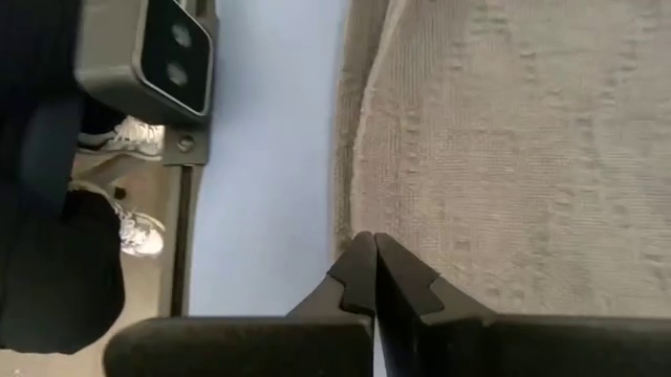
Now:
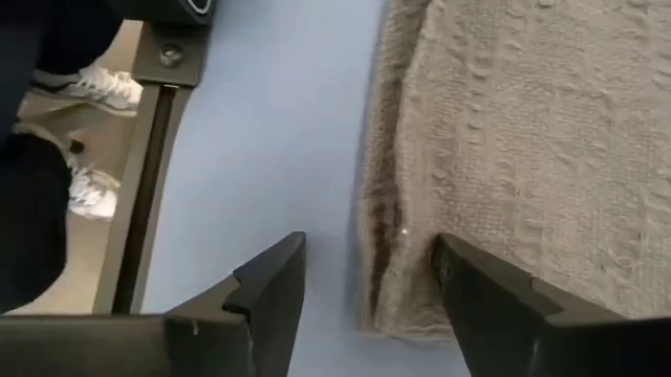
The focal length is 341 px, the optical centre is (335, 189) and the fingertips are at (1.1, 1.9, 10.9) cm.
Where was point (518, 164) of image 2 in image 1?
[447, 195]
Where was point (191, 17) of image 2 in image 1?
[194, 119]
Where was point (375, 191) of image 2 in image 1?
[342, 229]
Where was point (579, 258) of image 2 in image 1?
[502, 260]
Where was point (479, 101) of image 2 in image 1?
[413, 149]
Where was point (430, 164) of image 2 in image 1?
[381, 204]
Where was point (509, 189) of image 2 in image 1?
[441, 215]
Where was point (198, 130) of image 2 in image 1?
[214, 201]
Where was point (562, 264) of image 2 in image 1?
[489, 267]
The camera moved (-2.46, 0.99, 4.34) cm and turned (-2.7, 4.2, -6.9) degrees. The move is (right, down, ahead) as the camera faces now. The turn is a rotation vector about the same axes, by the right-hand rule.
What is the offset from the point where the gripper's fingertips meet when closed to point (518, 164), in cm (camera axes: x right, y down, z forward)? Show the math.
Same point in image 1: (447, 195)
Lens distortion: small
Without the rotation = (447, 195) rotated by (2.7, -4.2, 6.9) degrees = (419, 191)
Shift in x = 419 - 518 = -99 px
Pixels from centre = 419 - 335 = 84 px
Depth = (focal length * move right - pixels from centre * move ahead) / shift = (341 * (-2.46) - 84 * 4.34) / (-99) = (-838.86 - 364.56) / (-99) = -1203.42 / (-99) = 12.2 cm
Right of the camera = (x - centre x) * depth / focal length = (518 - 335) * 12.2 / 341 = 6.5 cm
Down from the camera = (y - centre y) * depth / focal length = (164 - 189) * 12.2 / 341 = -0.9 cm
From the fingertips = (right, down, depth) - fingertips = (6.5, -0.9, 12.2) - (1.1, 1.9, 10.9) = (5.4, -2.8, 1.3) cm
Is that point where the fingertips would close? no
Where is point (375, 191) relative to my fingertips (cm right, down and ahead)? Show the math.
Same point in image 1: (342, 229)
Lens distortion: small
Without the rotation = (342, 229) rotated by (2.7, -4.2, 6.9) degrees = (313, 212)
Shift in x = 313 - 375 = -62 px
Pixels from centre = 313 - 335 = -22 px
Depth = (focal length * move right - pixels from centre * move ahead) / shift = (341 * (-2.46) - (-22) * 4.34) / (-62) = (-838.86 - (-95.48)) / (-62) = -743.38 / (-62) = 12.0 cm
Right of the camera = (x - centre x) * depth / focal length = (375 - 335) * 12.0 / 341 = 1.4 cm
Down from the camera = (y - centre y) * depth / focal length = (191 - 189) * 12.0 / 341 = 0.1 cm
From the fingertips = (right, down, depth) - fingertips = (1.4, 0.1, 12.0) - (1.1, 1.9, 10.9) = (0.3, -1.8, 1.1) cm
Is that point where the fingertips would close? no
